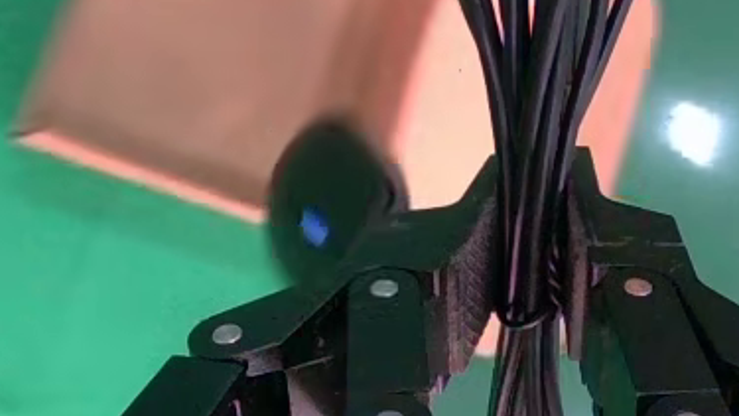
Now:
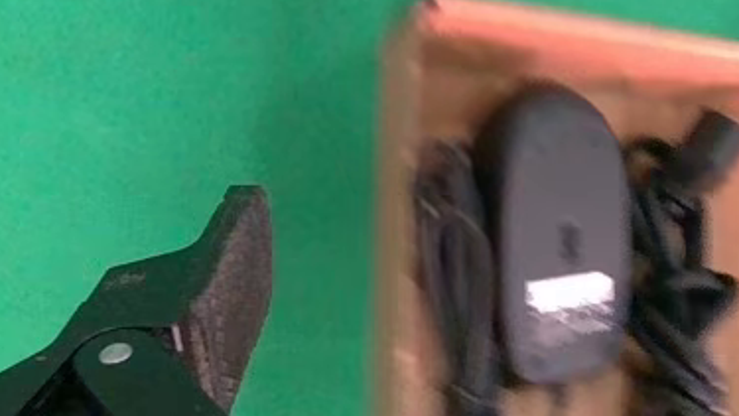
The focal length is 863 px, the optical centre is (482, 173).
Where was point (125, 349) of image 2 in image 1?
on the gripper
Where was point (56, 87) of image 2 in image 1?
out of view
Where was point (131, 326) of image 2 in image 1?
on the gripper
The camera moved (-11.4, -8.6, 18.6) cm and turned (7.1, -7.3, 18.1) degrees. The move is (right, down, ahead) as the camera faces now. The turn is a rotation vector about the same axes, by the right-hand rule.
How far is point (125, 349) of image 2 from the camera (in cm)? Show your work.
Match in image 1: it moves with the camera, so can't triangulate
Estimated depth ~ 10.1 cm
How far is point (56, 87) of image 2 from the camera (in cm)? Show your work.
Match in image 1: out of view, so can't triangulate
Estimated depth ~ 26.9 cm
